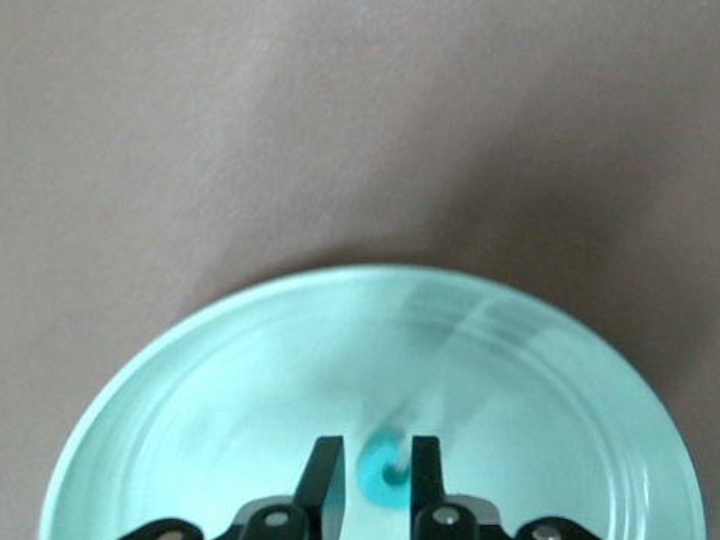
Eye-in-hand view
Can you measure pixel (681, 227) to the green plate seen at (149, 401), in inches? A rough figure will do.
~7 in

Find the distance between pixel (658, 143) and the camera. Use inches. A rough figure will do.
~7 in

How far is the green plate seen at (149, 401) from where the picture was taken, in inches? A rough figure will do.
~7 in

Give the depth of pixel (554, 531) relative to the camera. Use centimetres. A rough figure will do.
~11 cm

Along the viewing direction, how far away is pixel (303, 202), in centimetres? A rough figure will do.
~18 cm

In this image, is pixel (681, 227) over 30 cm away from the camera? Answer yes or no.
no

